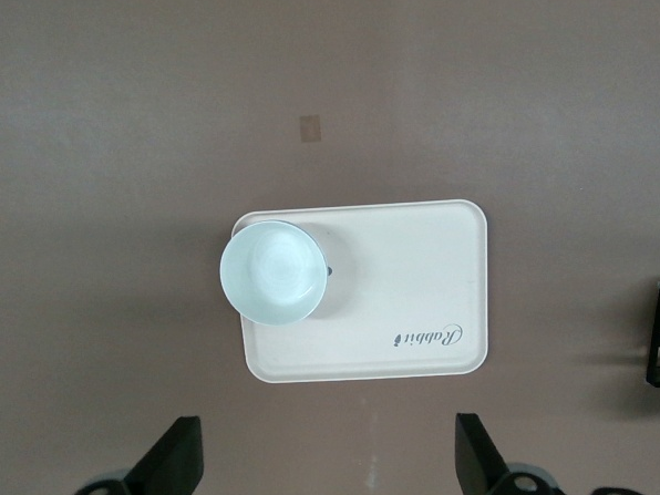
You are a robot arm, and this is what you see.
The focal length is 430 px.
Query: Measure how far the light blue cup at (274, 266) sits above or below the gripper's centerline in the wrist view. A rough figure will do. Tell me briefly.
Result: Looks like 24 mm up.
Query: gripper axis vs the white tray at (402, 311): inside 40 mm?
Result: no
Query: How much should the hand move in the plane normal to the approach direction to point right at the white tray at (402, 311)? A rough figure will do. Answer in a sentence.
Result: Move the gripper 65 mm right and 34 mm down.
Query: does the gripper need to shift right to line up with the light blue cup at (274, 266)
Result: no
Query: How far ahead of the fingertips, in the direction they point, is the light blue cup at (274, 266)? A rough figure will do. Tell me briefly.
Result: About 355 mm.
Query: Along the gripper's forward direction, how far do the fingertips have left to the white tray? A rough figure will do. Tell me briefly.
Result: 372 mm from the fingertips.
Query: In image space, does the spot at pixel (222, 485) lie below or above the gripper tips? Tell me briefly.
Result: In the photo, the spot at pixel (222, 485) is below the gripper tips.
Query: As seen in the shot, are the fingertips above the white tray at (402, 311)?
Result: No.
